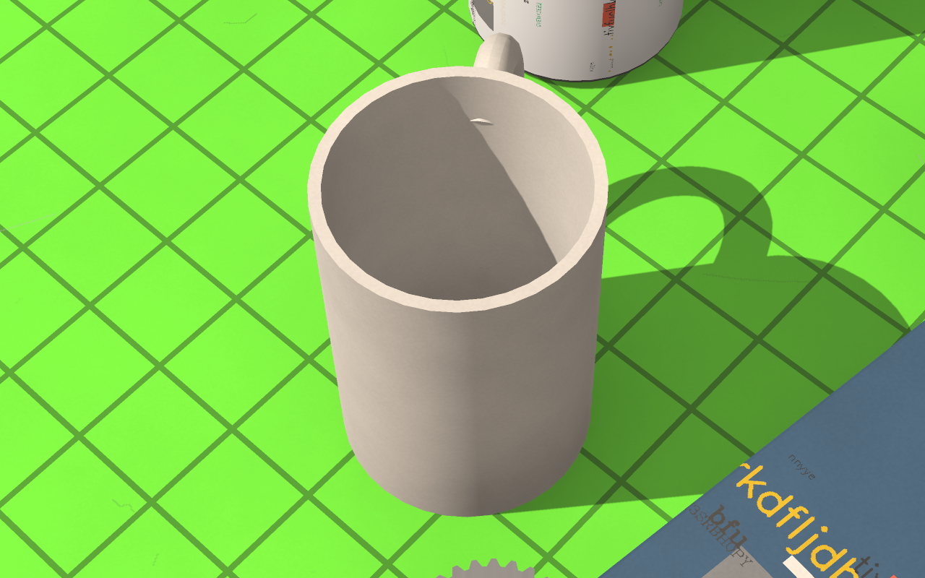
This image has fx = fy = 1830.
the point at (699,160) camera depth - 53.6 centimetres
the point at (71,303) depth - 51.4 centimetres
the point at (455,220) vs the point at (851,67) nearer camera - the point at (455,220)
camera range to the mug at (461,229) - 47.8 centimetres
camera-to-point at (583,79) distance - 54.6 centimetres
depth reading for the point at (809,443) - 38.5 centimetres
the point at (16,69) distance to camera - 56.0 centimetres
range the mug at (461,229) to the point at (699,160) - 9.3 centimetres
